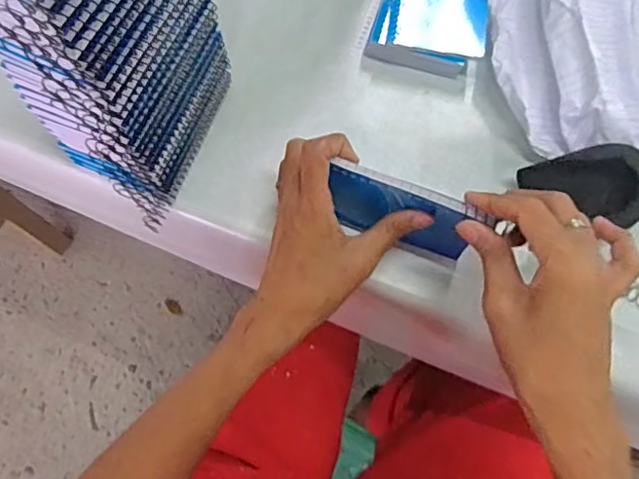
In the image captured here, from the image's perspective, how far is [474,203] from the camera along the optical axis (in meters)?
0.387

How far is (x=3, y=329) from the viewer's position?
1104mm

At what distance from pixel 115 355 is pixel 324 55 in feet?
2.827

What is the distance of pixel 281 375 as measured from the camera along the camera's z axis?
0.601 metres

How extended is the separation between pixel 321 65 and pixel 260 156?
0.351 feet

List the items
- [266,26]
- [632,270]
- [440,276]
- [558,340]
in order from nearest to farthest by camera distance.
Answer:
[558,340], [632,270], [440,276], [266,26]

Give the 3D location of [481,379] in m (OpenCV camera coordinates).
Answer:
(0.105, 0.092, 0.437)

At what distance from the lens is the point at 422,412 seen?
2.181ft

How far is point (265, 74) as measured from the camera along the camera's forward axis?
497mm

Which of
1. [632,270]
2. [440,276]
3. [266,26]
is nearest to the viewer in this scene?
[632,270]

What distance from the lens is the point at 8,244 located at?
1139 mm

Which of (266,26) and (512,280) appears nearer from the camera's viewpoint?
(512,280)

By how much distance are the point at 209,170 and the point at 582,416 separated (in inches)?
11.64

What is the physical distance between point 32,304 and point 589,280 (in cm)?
109.3

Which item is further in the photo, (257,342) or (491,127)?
(491,127)

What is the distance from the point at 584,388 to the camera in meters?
0.342

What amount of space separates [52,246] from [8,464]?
41.8cm

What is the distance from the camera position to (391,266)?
0.455m

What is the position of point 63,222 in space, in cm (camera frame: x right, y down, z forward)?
(-55.7, -3.7, 115.6)

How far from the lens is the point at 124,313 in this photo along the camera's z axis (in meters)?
1.164

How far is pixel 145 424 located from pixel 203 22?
28.0cm

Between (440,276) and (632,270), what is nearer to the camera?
(632,270)

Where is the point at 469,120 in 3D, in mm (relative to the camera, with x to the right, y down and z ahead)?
(122, -105, 504)
